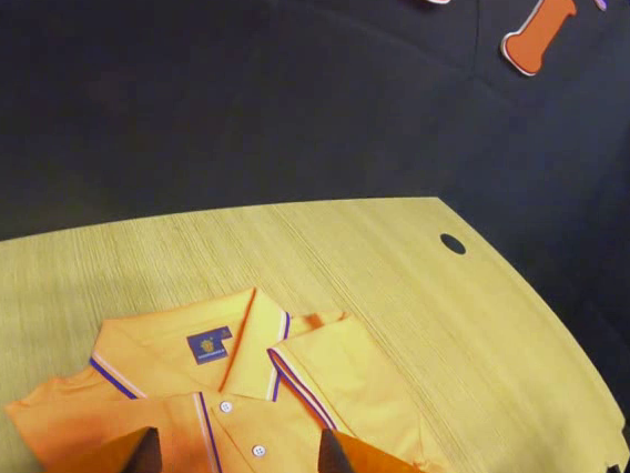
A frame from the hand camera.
is the point at x=540, y=269 further away than 300 millimetres from cam
(Y/N)
Answer: Y
Would the point at x=37, y=211 be more than 200 millimetres from the camera in this shot? (Y/N)
Answer: Y
the depth at the point at x=58, y=358?
Answer: 224 millimetres
